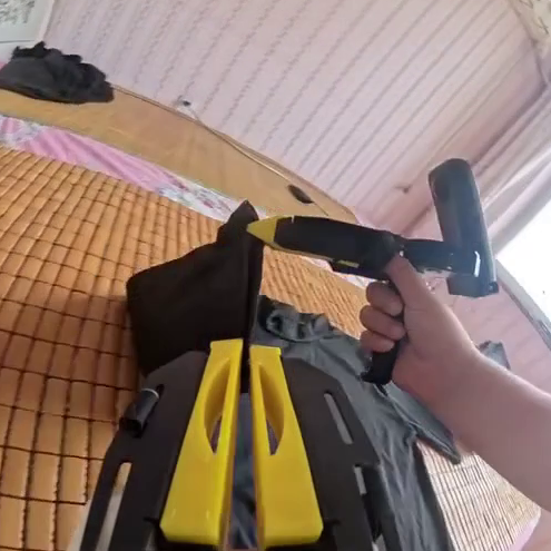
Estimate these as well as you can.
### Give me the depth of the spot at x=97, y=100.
Estimated at 115.7 centimeters.

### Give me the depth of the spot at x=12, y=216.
Estimated at 40.1 centimeters.

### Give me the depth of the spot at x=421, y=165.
Estimated at 236.9 centimeters.

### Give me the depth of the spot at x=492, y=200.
Estimated at 213.5 centimeters.

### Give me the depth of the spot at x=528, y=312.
Estimated at 178.0 centimeters.

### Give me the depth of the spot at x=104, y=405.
Estimated at 28.2 centimeters.

